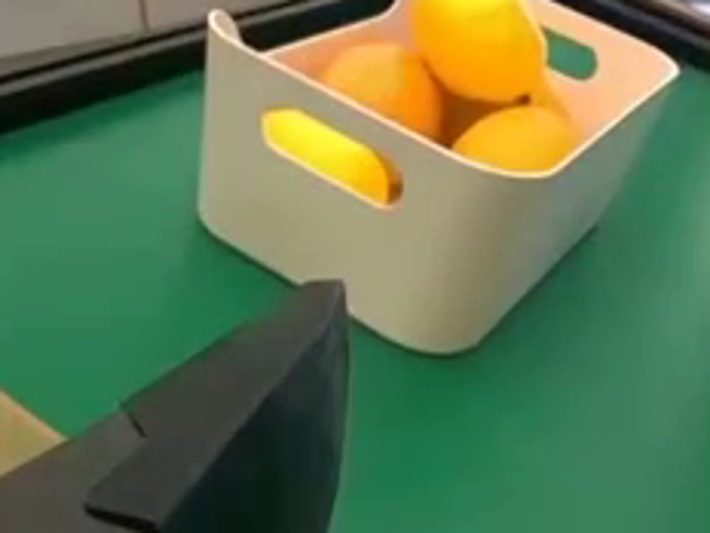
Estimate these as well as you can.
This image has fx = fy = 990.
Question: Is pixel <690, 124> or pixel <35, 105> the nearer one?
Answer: pixel <35, 105>

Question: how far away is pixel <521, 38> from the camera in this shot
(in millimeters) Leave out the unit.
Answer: 407

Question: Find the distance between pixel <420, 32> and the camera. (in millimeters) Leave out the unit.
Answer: 417

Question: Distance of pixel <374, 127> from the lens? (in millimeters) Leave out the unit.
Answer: 318

